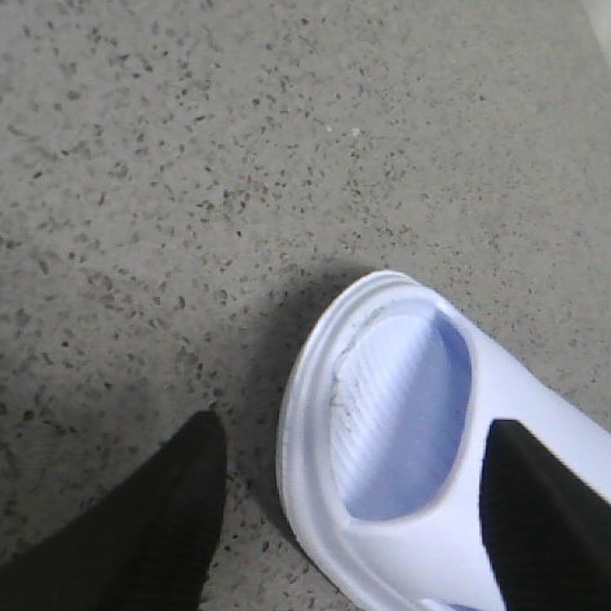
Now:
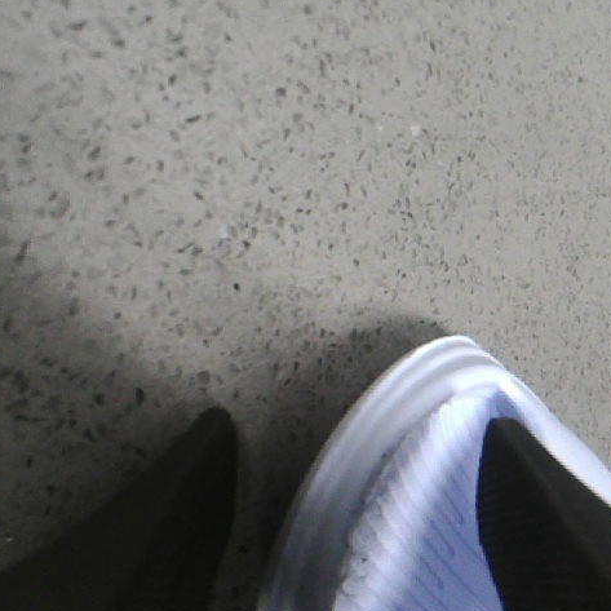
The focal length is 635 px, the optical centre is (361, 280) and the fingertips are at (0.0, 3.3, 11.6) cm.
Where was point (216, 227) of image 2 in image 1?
[221, 191]
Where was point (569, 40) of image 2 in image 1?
[468, 68]
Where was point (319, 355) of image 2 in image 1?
[302, 288]
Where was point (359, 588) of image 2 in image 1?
[348, 438]
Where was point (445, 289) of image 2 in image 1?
[391, 250]
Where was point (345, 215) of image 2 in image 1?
[310, 189]
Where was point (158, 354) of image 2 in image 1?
[191, 274]
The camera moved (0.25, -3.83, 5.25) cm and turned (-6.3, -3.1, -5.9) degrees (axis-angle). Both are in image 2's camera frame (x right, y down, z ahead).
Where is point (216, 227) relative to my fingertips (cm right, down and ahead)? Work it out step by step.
Match in image 1: (221, 191)
Lens distortion: small
With the camera's turn undone = (221, 191) rotated by (6.3, 3.1, 5.9) degrees = (267, 107)
Shift in y = 107 − 227 = -120 px
Pixels from centre = 107 − 280 = -173 px
Depth = (focal length × move down − pixels from centre × move ahead) / shift = (635 × (-3.83) − (-173) × 5.25) / (-120) = (-2432.05 − (-908.25)) / (-120) = -1523.8 / (-120) = 12.7 cm
Right of the camera = (x − centre x) × depth / focal length = (216 − 361) × 12.7 / 635 = -2.9 cm
Down from the camera = (y − centre y) × depth / focal length = (227 − 280) × 12.7 / 635 = -1.1 cm
Offset = (right, down, depth) − fingertips = (-2.9, -1.1, 12.7) − (0.0, 3.3, 11.6) = (-2.9, -4.4, 1.1) cm
Between the fingers? no
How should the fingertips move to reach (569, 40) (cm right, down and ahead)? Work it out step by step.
Match in image 1: (468, 68)
Lens distortion: small
With the camera's turn undone = (468, 68) rotated by (6.3, 3.1, 5.9) degrees = (535, -1)
Shift in y = -1 − 40 = -41 px
Pixels from centre = -1 − 280 = -281 px
Depth = (focal length × move down − pixels from centre × move ahead) / shift = (635 × (-3.83) − (-281) × 5.25) / (-41) = (-2432.05 − (-1475.25)) / (-41) = -956.8 / (-41) = 23.3 cm
Right of the camera = (x − centre x) × depth / focal length = (569 − 361) × 23.3 / 635 = 7.6 cm
Down from the camera = (y − centre y) × depth / focal length = (40 − 280) × 23.3 / 635 = -8.8 cm
Offset = (right, down, depth) − fingertips = (7.6, -8.8, 23.3) − (0.0, 3.3, 11.6) = (7.6, -12.1, 11.7) cm
Between the fingers? no
